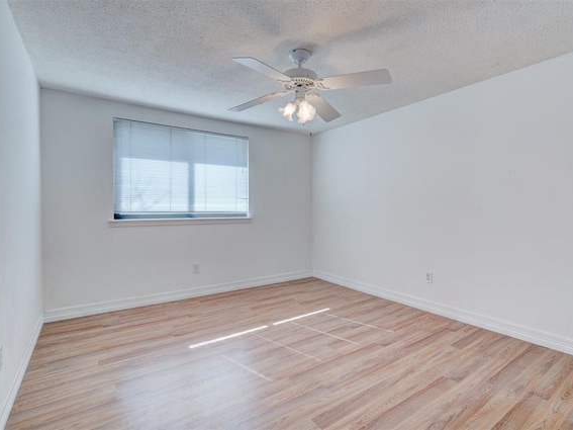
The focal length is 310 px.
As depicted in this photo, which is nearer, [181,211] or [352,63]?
[352,63]

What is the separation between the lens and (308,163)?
4.91 meters

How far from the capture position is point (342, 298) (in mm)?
3792

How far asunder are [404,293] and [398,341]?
1064mm

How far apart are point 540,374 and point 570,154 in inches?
63.4

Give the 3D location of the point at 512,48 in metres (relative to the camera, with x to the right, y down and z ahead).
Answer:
(1.64, -1.21, 2.19)

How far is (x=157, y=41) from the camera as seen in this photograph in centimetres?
218

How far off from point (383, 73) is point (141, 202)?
297 centimetres

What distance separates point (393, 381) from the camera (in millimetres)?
1990

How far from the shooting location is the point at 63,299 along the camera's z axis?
126 inches

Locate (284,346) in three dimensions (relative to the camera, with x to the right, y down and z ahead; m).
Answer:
(-0.01, 1.07, 2.52)

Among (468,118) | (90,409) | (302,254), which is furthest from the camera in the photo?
(302,254)

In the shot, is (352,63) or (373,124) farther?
(373,124)

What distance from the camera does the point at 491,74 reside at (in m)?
2.63

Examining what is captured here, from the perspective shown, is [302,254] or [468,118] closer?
[468,118]

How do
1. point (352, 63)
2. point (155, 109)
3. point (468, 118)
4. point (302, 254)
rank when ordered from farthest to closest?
point (302, 254)
point (155, 109)
point (468, 118)
point (352, 63)

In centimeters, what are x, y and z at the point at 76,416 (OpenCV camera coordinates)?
(-113, 108, 171)

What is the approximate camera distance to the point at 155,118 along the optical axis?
144 inches

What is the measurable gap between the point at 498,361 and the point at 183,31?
3174 millimetres

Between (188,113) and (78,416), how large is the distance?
10.3 ft

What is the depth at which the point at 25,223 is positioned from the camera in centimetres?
235

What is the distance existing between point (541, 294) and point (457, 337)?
74 cm

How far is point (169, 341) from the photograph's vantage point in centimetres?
265
